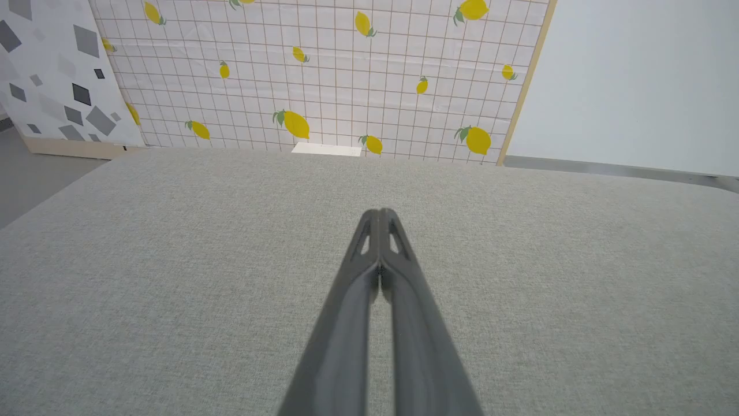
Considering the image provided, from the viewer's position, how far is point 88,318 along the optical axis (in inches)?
7.70

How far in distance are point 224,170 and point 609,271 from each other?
0.44 m

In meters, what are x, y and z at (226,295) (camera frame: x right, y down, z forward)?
(-0.107, 0.074, 0.214)

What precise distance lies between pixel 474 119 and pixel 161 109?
930 millimetres

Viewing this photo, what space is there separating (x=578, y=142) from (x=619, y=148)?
15.3 centimetres

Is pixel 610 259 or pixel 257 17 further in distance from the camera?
pixel 257 17

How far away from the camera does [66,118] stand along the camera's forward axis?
2.931 ft

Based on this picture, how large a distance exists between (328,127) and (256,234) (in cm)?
62.9

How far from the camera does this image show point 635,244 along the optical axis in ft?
0.95

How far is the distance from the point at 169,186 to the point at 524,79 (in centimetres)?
80.6

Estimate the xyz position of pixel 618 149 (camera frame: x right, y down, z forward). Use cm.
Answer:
(87.4, -16.5, 96.5)

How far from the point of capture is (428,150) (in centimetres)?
86.1

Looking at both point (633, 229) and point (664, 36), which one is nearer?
point (633, 229)

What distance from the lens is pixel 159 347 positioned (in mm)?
181

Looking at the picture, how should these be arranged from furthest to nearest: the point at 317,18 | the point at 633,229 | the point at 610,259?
the point at 317,18 → the point at 633,229 → the point at 610,259

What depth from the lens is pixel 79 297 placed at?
0.21 m

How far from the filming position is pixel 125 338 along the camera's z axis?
185mm

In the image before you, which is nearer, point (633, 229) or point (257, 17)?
point (633, 229)

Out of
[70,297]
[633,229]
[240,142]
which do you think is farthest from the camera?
[240,142]

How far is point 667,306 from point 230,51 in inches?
37.02

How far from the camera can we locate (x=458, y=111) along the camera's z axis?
78.7 centimetres

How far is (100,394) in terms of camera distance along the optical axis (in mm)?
157

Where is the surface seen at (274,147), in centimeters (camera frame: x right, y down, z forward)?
(-29.3, -15.9, 89.9)
